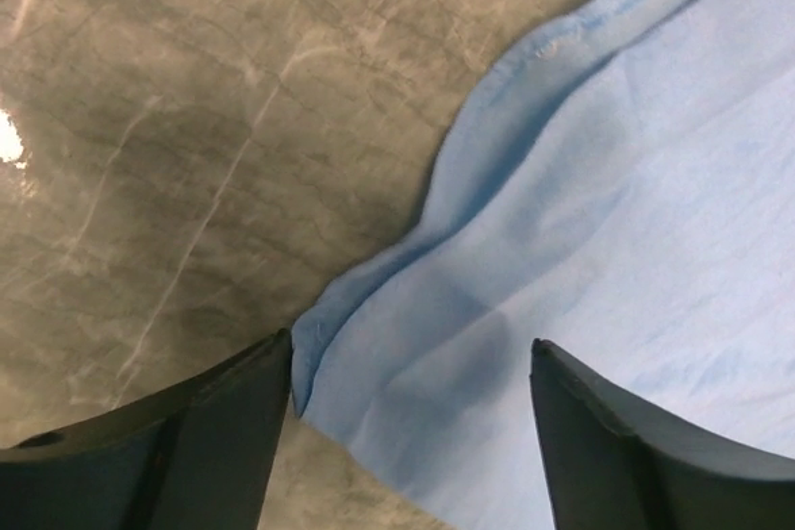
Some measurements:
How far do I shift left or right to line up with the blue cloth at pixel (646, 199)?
right 3.3 in
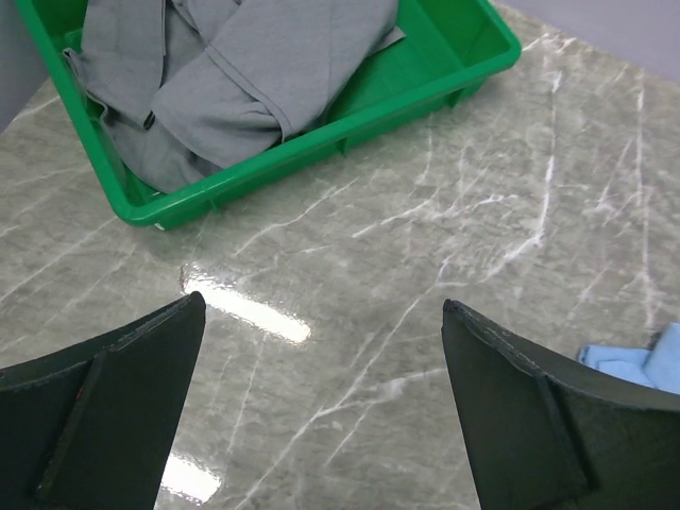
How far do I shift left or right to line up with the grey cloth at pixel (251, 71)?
left 2.6 in
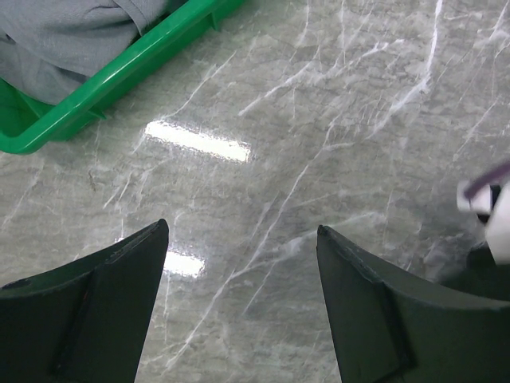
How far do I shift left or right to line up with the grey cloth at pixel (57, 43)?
left 5.2 in
